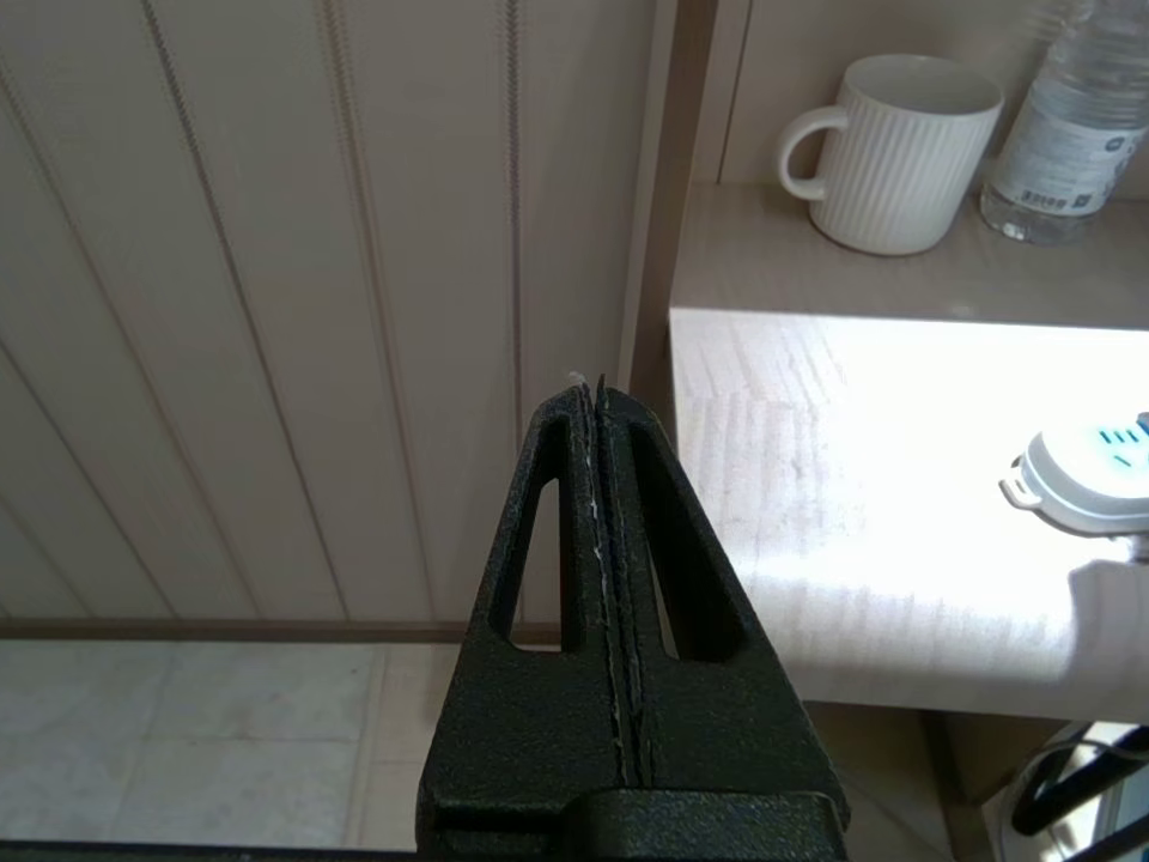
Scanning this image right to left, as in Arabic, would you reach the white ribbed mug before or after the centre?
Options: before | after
before
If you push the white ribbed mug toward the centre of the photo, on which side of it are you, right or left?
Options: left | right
right
